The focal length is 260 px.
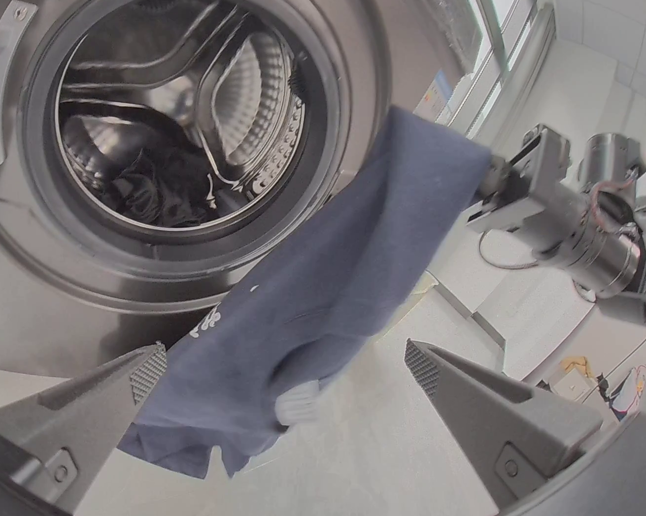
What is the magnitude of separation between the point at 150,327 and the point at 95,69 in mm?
438

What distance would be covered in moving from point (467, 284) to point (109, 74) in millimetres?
2505

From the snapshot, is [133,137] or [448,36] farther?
[133,137]

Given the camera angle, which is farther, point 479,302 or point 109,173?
point 479,302

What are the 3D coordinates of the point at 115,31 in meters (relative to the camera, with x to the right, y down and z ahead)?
(-0.327, -0.362, 0.226)

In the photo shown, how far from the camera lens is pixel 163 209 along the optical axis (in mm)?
329

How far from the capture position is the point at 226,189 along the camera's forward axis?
53.6cm

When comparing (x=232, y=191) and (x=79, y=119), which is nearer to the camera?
(x=79, y=119)

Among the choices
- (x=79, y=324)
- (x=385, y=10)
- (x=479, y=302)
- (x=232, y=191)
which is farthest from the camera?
(x=479, y=302)

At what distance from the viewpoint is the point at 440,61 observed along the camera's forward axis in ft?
0.906

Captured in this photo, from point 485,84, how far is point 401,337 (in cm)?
199.9

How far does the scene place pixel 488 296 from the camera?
2046 millimetres

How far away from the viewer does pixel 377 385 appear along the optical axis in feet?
2.802

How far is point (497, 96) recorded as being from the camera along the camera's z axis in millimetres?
1679

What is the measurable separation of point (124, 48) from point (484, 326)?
295.1 cm

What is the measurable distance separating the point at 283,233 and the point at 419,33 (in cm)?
30.9

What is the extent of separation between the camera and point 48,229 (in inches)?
6.17

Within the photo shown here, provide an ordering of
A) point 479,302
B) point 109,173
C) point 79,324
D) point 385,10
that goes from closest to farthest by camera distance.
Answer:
1. point 385,10
2. point 79,324
3. point 109,173
4. point 479,302

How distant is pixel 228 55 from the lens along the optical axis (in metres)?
0.361

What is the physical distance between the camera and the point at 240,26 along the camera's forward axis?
34.0 cm

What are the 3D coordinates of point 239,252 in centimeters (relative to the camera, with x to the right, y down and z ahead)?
(-10.6, -0.6, 31.9)

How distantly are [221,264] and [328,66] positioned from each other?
26.3 centimetres

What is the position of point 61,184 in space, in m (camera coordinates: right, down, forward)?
(-0.256, -0.064, 0.165)
